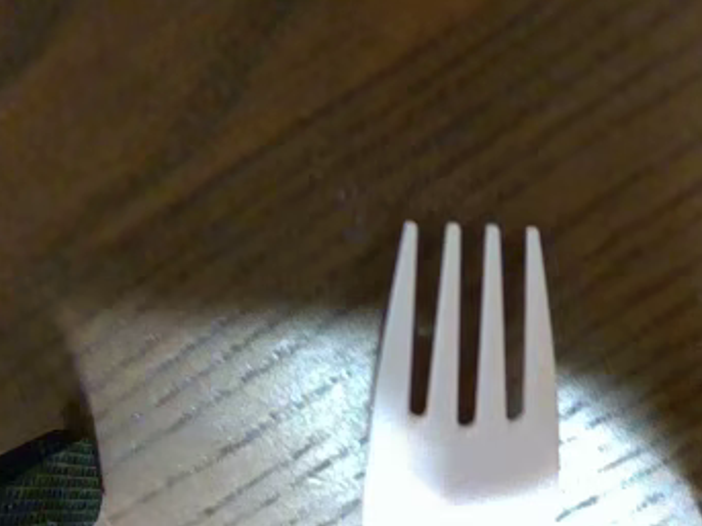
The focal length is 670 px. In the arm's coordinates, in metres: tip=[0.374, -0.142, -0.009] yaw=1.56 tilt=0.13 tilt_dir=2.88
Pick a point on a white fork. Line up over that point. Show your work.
White fork: pixel (459, 498)
Where the gripper would land: (399, 492)
Error right in the picture ≈ 0.008 m
Error up in the picture ≈ 0.003 m
Picture right, in the arm's axes = (cos(yaw), sin(yaw)) = (cos(1.56), sin(1.56)) = (0.011, 1.000)
Picture up, in the arm's axes = (-sin(yaw), cos(yaw)) = (-1.000, 0.011)
Move = error right × picture right + error up × picture up = 0.008 × (0.011, 1.000) + 0.003 × (-1.000, 0.011) = (-0.003, 0.008) m
Target = tip + move = (0.374, -0.142) + (-0.003, 0.008) = (0.371, -0.134) m
Length of the move = √((-0.003)² + 0.008²) = 0.009 m
Lined up before moving (within 0.02 m)? 0.009 < 0.02, so yes
